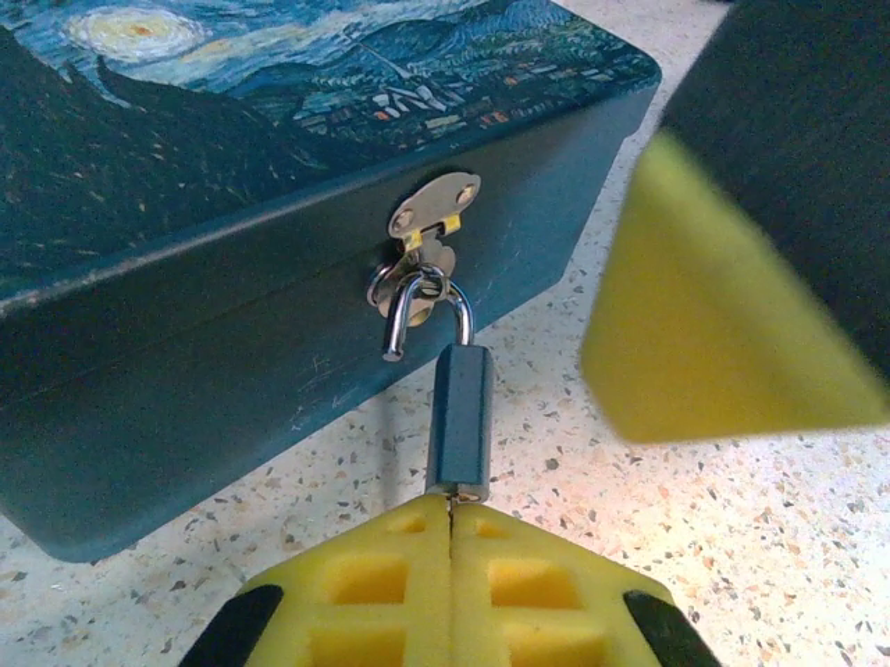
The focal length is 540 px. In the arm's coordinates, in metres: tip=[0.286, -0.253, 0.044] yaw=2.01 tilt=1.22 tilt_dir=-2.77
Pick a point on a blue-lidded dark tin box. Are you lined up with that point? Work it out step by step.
Blue-lidded dark tin box: at (212, 160)
Where the gripper would land if it went straight down: (452, 531)
Gap right in the picture ≈ -0.046 m
Gap up in the picture ≈ 0.037 m
Picture right, in the arm's axes = (cos(yaw), sin(yaw)) = (cos(2.01), sin(2.01)) = (-0.425, 0.905)
Picture up, in the arm's axes = (-sin(yaw), cos(yaw)) = (-0.905, -0.425)
Move = gap right × picture right + gap up × picture up = -0.046 × (-0.425, 0.905) + 0.037 × (-0.905, -0.425) = (-0.014, -0.057) m
Goal = tip + move = (0.286, -0.253) + (-0.014, -0.057) = (0.272, -0.310) m
Length of the move = √((-0.014)² + (-0.057)²) = 0.059 m
Lined up (within 0.02 m)? 0.059 ≥ 0.02, so no
